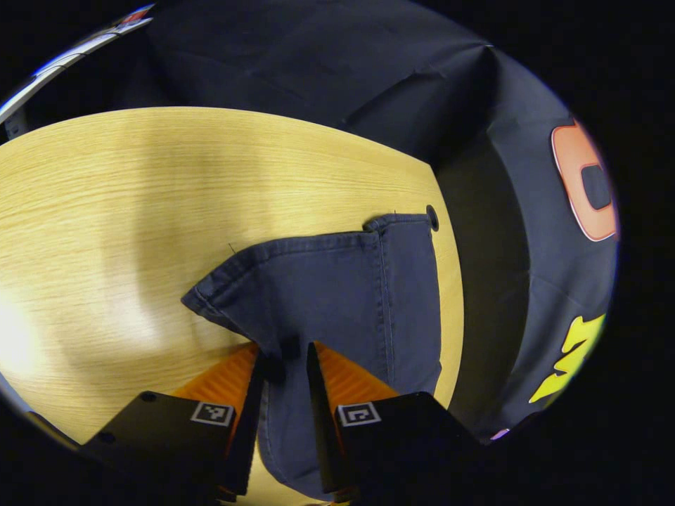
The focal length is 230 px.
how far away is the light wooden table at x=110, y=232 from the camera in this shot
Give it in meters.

Somewhere near 0.073 m.

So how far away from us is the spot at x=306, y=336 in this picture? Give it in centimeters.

Depth: 14.5 cm.

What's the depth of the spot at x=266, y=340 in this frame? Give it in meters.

The spot at x=266, y=340 sits about 0.124 m away.

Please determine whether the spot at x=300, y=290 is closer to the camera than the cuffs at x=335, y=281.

yes

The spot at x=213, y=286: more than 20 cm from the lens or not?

no

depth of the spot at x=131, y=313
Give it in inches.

Close to 3.0 in.

